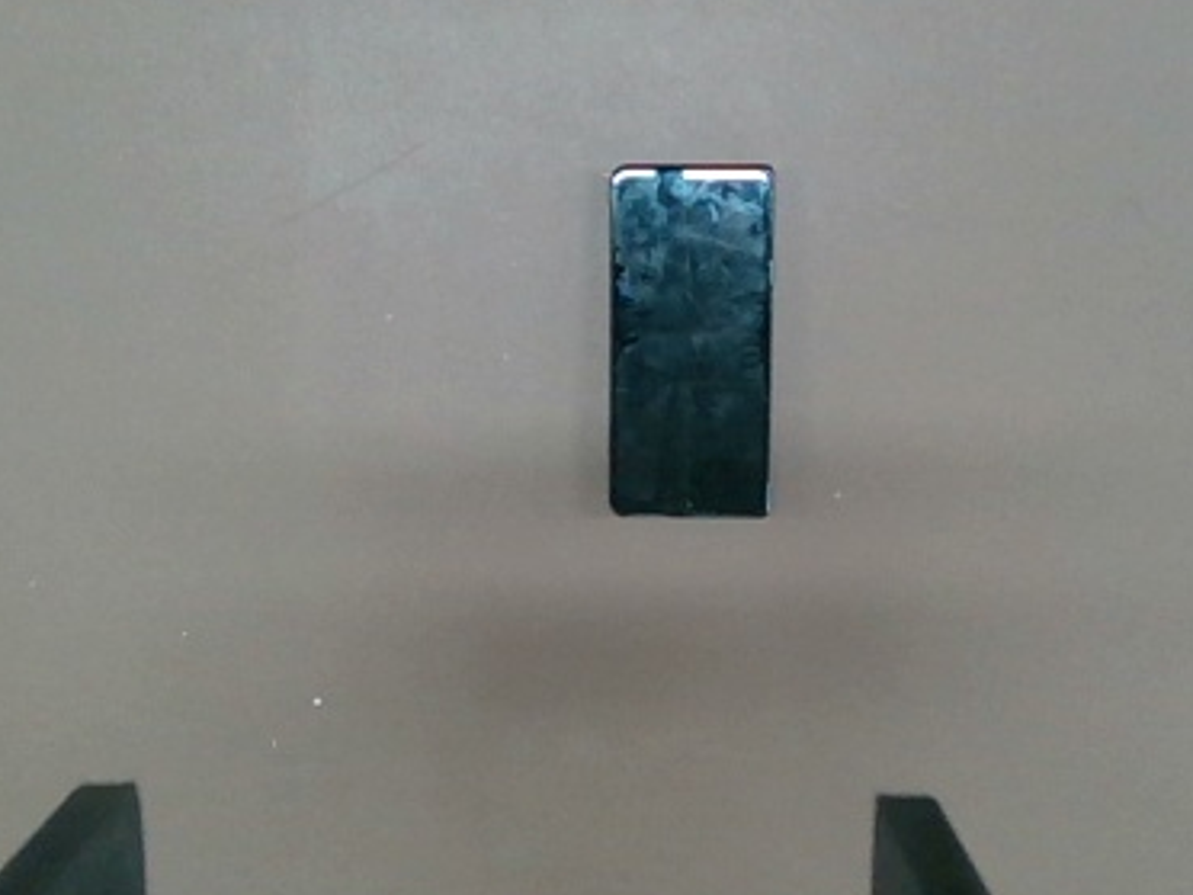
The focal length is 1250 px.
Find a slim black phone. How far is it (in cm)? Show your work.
Pixel: (694, 341)
Edge pixels: (692, 168), (692, 514)
Apparent size = 514 - 168 = 346 px
True size ~ 15.4 cm
Depth = focal length * true size / apparent size = 1250 * 15.4 / 346 = 55.6 cm
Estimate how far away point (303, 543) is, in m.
0.57
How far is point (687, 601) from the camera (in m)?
0.57
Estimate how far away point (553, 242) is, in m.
0.56
